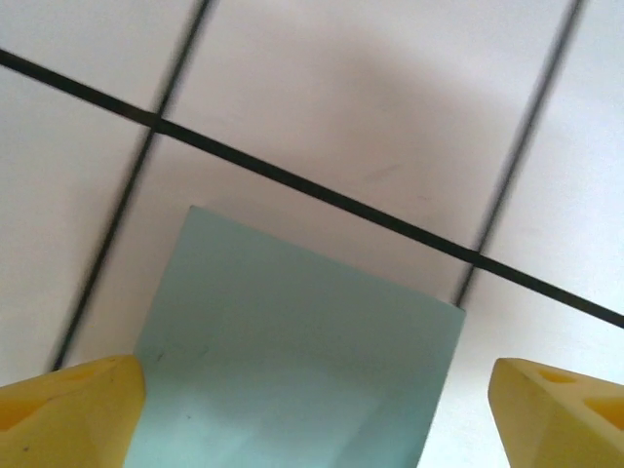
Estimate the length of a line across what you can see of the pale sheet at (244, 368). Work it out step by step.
True size: about 7.5 cm
Edges: (143, 330), (425, 438)
Apparent size = sqrt((425 - 143)^2 + (438 - 330)^2) = 302 px
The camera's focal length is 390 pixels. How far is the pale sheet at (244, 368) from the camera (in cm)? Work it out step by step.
Distance from the camera = focal length * true size / apparent size = 390 * 7.5 / 302 = 9.7 cm
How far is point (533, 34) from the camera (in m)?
0.115
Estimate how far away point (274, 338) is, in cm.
9.2
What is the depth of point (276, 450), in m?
0.092
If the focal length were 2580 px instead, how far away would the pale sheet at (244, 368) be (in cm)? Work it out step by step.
Distance from the camera = focal length * true size / apparent size = 2580 * 7.5 / 302 = 64.1 cm
